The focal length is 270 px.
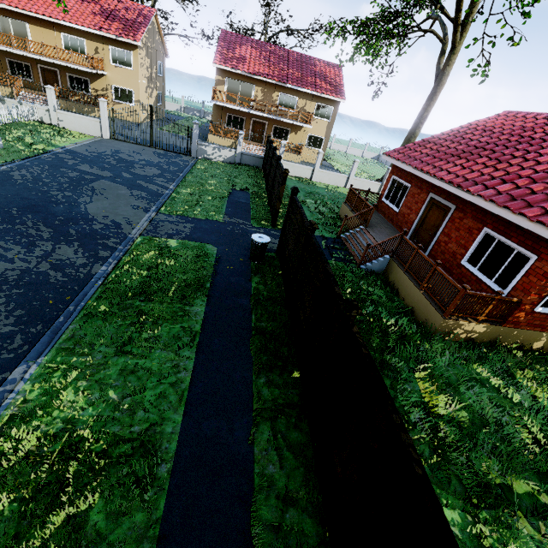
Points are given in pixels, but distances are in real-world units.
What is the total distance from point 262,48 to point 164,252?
99.7 feet

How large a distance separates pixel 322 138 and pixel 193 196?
22381mm

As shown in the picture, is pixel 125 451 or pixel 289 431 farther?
pixel 289 431

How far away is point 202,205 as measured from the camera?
13.1m

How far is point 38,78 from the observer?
26.1 m

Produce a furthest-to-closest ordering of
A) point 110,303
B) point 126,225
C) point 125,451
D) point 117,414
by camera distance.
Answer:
point 126,225
point 110,303
point 117,414
point 125,451

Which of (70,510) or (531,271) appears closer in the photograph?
(70,510)

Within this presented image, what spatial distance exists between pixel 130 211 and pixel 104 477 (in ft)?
31.9

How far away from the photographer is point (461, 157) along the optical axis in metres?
11.4

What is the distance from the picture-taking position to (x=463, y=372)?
22.8ft

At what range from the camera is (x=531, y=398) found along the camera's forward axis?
6664mm

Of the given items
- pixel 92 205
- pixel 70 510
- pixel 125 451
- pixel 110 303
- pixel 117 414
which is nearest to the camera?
pixel 70 510

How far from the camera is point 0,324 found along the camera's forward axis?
5633 mm

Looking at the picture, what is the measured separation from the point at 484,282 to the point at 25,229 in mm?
14694

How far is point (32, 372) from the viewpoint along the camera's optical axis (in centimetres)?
499

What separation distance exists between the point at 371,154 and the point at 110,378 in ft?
180

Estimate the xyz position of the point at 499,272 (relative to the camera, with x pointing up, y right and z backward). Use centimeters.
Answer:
(4, 694, -843)

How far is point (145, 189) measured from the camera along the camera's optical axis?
13.6m

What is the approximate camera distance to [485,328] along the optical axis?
319 inches

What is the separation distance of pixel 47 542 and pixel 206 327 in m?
4.04

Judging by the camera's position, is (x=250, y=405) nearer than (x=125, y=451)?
No

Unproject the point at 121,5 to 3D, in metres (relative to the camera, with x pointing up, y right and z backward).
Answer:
(25.89, -14.74, -26.42)

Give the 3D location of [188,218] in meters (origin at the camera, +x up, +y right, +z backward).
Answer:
(2.36, -3.63, -11.69)
